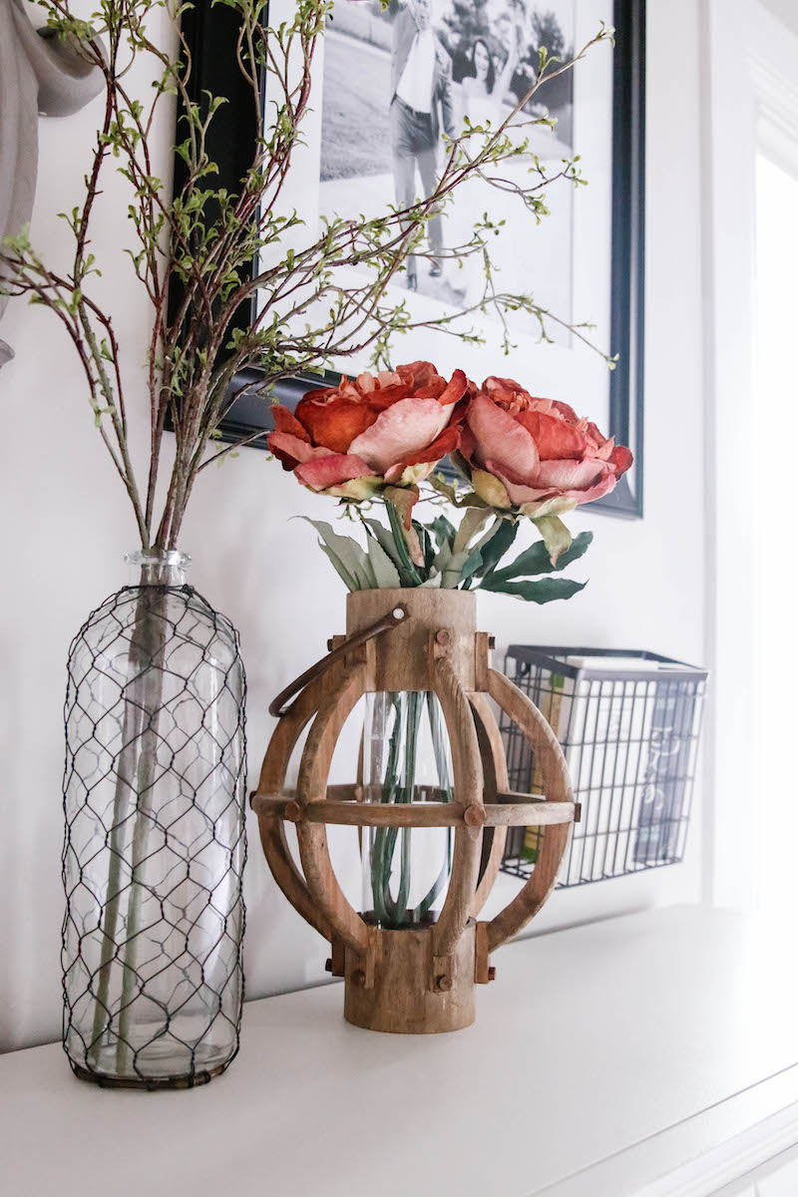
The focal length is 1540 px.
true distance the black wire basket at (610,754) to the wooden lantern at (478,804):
422 mm.
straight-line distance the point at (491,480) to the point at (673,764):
520 mm.
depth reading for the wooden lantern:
982 mm.
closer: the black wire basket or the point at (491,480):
The point at (491,480).
